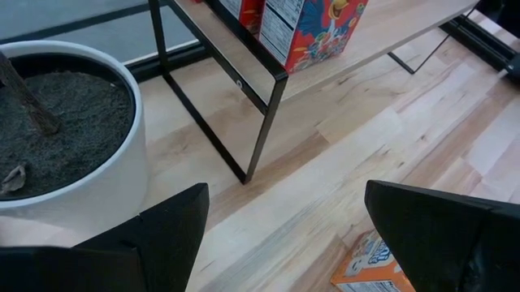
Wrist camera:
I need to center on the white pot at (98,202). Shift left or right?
left
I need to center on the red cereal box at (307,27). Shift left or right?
right
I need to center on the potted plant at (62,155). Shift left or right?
left
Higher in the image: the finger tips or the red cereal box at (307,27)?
the red cereal box at (307,27)
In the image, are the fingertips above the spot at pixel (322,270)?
yes
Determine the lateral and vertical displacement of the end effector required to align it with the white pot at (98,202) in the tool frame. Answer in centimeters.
12.8 left and 4.6 down
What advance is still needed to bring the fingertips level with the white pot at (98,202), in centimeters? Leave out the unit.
6.7
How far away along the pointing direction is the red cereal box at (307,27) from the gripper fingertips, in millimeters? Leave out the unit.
105
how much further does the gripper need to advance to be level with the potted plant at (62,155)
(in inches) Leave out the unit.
2.7
